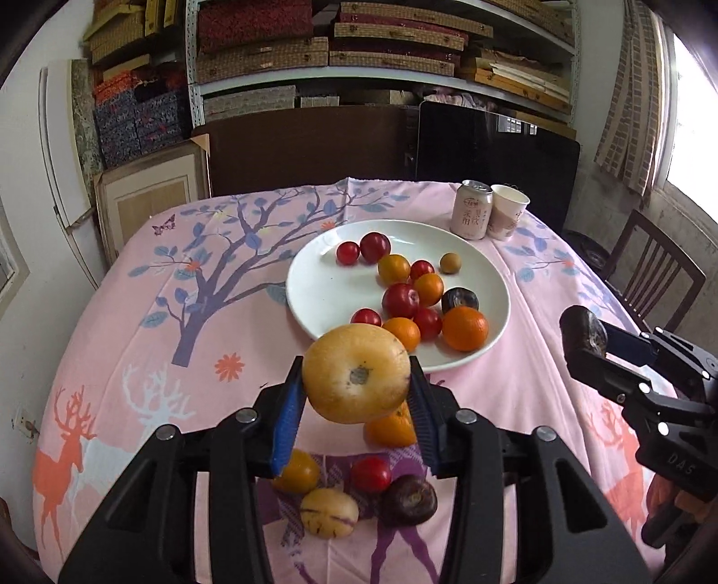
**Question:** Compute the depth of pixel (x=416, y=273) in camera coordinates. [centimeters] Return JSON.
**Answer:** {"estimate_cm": 32.4}

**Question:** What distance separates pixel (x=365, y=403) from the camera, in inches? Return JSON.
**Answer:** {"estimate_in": 3.7}

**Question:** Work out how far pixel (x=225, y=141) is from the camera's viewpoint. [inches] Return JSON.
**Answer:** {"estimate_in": 36.1}

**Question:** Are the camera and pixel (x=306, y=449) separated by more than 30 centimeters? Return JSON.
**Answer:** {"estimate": false}

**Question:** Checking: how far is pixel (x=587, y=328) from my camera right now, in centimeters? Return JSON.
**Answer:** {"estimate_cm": 11.4}

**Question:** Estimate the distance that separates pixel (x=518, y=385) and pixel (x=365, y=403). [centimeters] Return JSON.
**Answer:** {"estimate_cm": 22.5}

